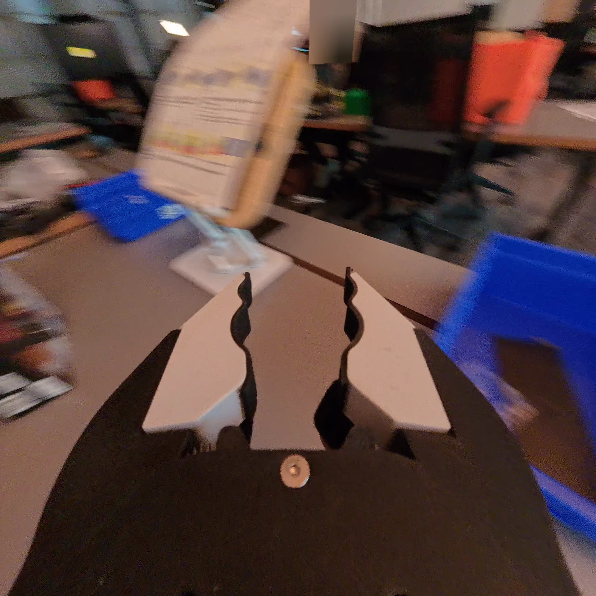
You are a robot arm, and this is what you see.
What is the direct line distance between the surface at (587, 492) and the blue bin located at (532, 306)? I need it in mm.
247 millimetres
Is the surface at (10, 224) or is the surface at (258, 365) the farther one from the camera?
the surface at (10, 224)
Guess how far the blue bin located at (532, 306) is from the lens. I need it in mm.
392 millimetres
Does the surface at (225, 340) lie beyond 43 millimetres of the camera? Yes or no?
yes
